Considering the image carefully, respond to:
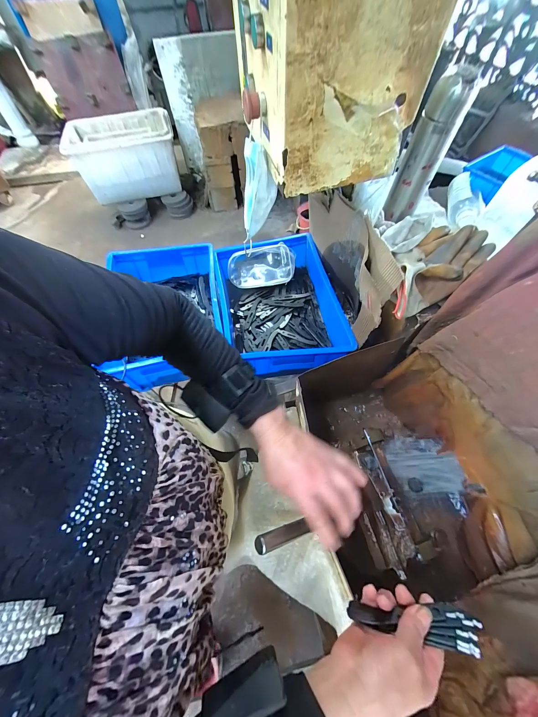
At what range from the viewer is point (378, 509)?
393 mm

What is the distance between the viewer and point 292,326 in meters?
0.745

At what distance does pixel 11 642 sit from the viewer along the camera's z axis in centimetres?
12.2

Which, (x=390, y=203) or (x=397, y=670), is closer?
(x=397, y=670)

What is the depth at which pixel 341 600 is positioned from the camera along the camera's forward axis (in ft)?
1.317

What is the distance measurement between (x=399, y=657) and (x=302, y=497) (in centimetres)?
15.0

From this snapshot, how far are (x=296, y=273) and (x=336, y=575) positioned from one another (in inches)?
30.05

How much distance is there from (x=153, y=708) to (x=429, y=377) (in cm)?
47.6

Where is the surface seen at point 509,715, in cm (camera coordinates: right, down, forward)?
(26.2, 39.0, 27.9)

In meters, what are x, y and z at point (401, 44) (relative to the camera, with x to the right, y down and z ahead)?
(0.159, -0.377, 0.307)

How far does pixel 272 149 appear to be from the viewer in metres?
0.471

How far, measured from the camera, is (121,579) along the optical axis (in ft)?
0.537

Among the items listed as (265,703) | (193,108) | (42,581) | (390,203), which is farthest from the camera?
(193,108)

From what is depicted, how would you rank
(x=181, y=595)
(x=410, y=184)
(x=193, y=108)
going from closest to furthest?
1. (x=181, y=595)
2. (x=410, y=184)
3. (x=193, y=108)

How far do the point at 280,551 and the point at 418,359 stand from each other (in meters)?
0.440

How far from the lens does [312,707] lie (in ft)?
0.708

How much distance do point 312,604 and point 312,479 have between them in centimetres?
38.8

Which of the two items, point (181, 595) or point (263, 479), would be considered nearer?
point (181, 595)

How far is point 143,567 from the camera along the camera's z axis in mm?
170

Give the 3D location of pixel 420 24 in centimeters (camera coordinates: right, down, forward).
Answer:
(17.6, -38.9, 29.7)

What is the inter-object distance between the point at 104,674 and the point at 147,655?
2.4 cm

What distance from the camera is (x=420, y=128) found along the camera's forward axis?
0.440 m
